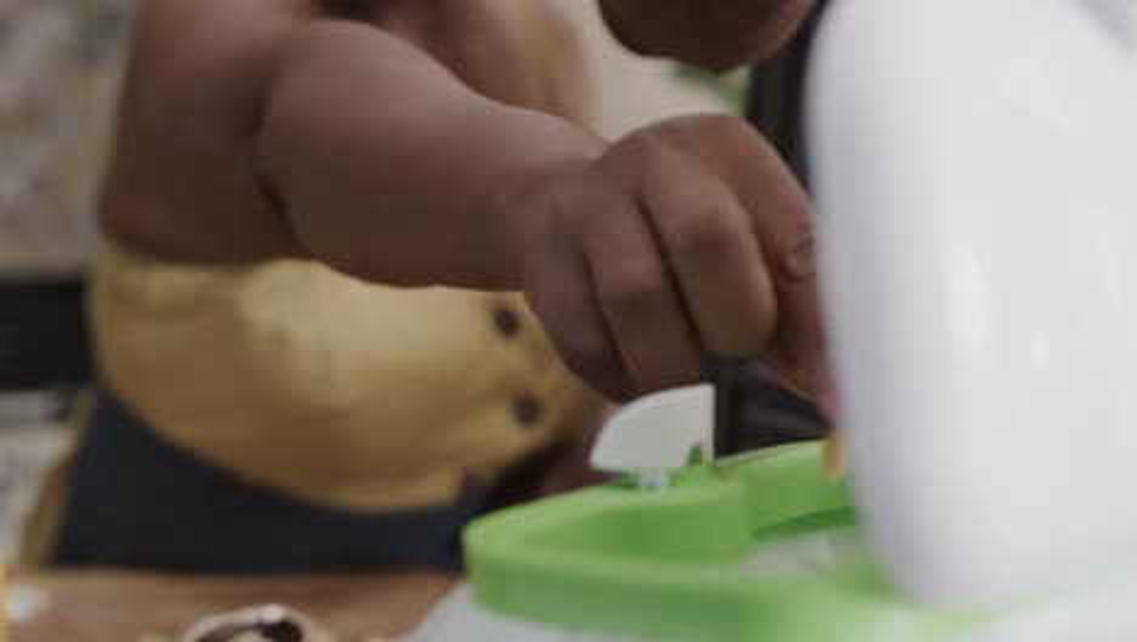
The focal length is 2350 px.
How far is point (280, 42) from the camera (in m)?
1.074
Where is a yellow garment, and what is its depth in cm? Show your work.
Position in the image: (331, 375)
Edges: (93, 327), (589, 419)
Apparent size = √((589 - 93)² + (419 - 327)²) = 504 px
Physical size ≈ 32.0 cm
Depth = focal length · physical size / apparent size = 2350 · 32.0 / 504 = 149.2 cm
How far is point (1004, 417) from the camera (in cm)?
72.1
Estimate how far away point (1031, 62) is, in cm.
76.2
